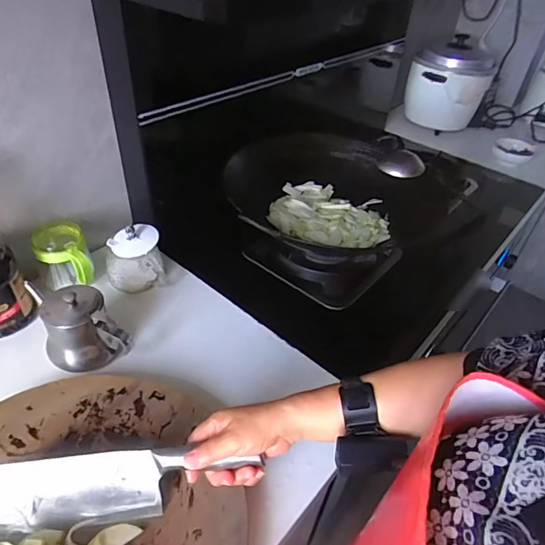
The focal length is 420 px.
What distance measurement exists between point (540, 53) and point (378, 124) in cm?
59.6

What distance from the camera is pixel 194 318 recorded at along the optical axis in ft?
2.442

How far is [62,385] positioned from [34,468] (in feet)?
0.472

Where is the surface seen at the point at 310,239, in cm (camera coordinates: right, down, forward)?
(6.8, -5.8, 74.6)

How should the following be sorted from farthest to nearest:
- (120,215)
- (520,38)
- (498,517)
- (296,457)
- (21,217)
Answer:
(520,38), (120,215), (21,217), (296,457), (498,517)

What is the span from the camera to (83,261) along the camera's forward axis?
0.702 metres

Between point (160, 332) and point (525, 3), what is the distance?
164.9 centimetres

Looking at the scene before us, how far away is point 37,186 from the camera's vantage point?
696mm

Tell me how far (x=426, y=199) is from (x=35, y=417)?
90.8 cm

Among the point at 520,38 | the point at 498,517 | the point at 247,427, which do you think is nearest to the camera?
the point at 498,517

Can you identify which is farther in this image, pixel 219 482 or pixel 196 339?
pixel 196 339

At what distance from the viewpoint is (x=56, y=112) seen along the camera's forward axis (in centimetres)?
65.2

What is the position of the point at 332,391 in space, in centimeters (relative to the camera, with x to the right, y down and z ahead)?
(6.5, 13.0, 46.1)

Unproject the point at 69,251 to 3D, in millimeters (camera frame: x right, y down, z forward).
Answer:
(-331, -35, 692)

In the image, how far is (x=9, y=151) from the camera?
2.077ft

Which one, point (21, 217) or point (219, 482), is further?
point (21, 217)

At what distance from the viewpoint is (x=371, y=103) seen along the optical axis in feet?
4.740

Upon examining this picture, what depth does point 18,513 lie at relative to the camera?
0.433 meters

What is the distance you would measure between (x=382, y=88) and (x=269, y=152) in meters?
0.736

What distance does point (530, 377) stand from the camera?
1.099 ft

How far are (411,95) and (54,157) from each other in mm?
1058

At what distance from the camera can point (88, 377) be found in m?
0.573

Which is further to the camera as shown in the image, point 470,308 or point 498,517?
point 470,308
